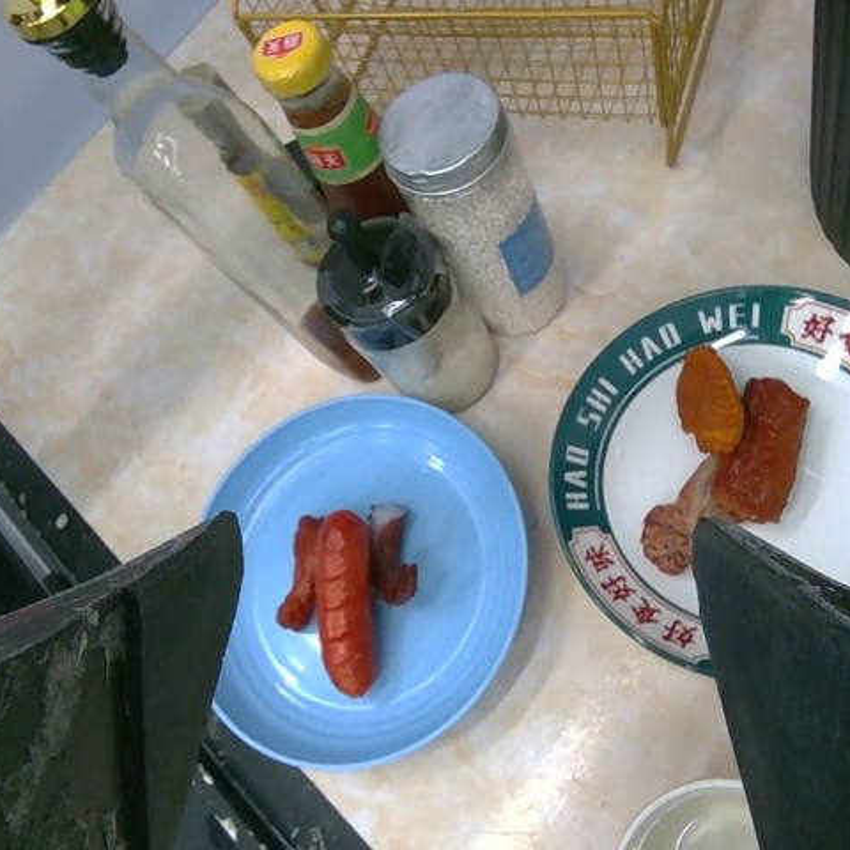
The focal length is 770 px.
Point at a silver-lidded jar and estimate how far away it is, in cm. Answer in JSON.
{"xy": [450, 154], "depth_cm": 32.5}
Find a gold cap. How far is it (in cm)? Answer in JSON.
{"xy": [294, 52], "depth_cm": 31.5}
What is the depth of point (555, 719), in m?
0.38
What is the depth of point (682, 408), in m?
0.39
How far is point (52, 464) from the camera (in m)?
0.53
